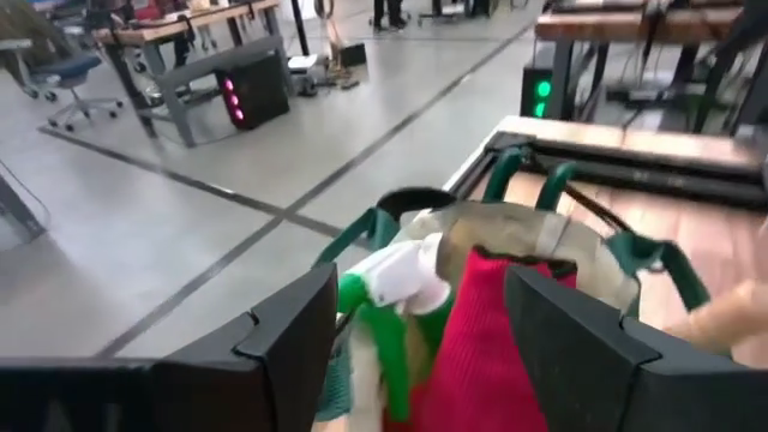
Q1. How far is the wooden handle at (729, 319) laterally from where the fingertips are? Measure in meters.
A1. 0.123 to the right

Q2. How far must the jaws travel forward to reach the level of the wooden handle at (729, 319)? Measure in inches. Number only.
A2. 1.2

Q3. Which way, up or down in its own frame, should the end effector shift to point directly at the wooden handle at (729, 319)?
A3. down

